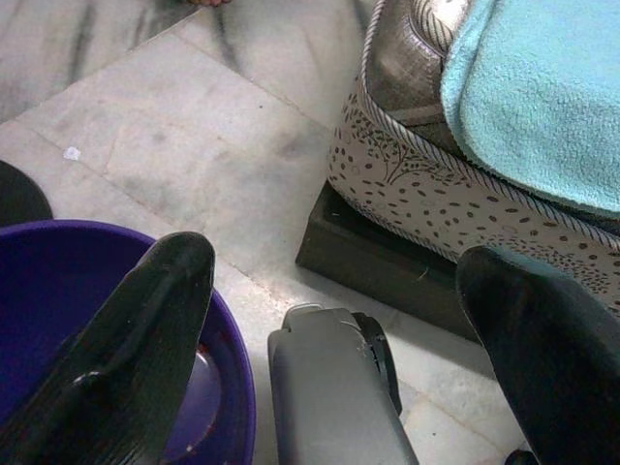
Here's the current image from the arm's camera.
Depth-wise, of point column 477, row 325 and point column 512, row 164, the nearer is point column 477, row 325.
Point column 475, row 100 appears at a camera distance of 222mm.
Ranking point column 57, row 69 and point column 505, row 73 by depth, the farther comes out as point column 57, row 69.
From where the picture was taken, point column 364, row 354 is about 230mm away.
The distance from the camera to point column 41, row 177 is 622mm.
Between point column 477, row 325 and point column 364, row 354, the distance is 144mm.
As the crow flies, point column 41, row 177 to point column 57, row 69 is 213mm.
